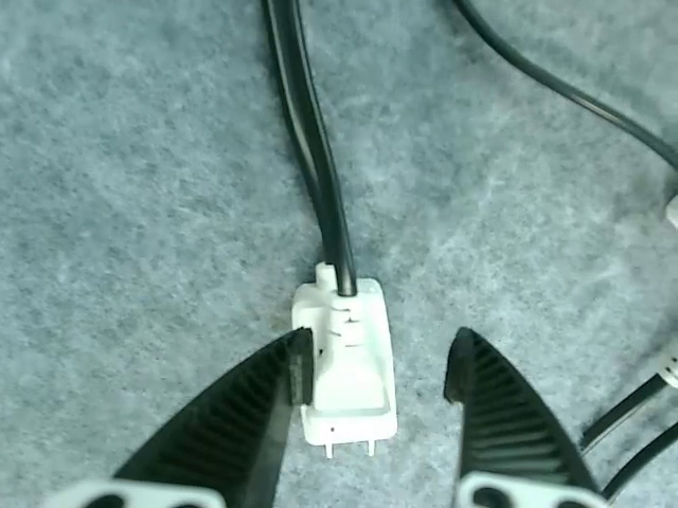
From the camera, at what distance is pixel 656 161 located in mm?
141

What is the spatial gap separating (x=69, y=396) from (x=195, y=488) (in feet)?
0.350

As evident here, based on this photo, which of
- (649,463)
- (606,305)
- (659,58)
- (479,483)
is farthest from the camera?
(649,463)

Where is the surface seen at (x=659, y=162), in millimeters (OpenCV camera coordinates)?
(91, -27, 141)

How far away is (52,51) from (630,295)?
0.183m

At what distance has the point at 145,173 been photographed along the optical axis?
0.136 m

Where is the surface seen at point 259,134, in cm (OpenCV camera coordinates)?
(-2.6, -3.4, 13.4)

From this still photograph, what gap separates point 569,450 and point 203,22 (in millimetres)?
129

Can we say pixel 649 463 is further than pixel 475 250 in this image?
Yes

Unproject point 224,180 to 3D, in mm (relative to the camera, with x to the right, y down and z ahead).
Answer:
(-37, -21, 138)

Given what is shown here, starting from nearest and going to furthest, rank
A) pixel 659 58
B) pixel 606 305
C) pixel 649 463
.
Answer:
pixel 659 58 → pixel 606 305 → pixel 649 463

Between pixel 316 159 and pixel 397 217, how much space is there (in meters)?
0.030

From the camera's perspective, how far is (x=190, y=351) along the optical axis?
0.155 metres

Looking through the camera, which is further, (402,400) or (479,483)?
(402,400)

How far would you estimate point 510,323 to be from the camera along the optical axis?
15.5cm

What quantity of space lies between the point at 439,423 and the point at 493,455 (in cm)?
8.6

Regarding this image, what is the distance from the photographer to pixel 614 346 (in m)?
0.160

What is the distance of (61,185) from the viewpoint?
137 millimetres

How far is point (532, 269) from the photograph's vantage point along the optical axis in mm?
150

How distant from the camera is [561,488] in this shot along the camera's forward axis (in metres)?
0.077

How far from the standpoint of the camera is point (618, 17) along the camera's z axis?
0.128m
